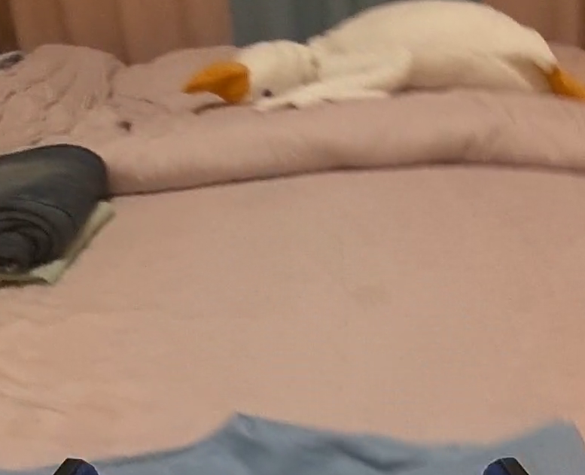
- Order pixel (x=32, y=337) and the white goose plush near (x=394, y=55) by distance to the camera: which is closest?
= pixel (x=32, y=337)
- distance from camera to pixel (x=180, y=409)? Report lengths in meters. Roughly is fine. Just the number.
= 0.32
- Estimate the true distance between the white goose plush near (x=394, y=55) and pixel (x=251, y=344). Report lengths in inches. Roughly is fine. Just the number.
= 24
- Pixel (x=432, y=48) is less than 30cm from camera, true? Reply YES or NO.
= NO
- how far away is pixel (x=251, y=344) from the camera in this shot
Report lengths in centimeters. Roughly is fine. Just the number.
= 37
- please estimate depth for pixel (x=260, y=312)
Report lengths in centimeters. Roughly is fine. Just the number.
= 40
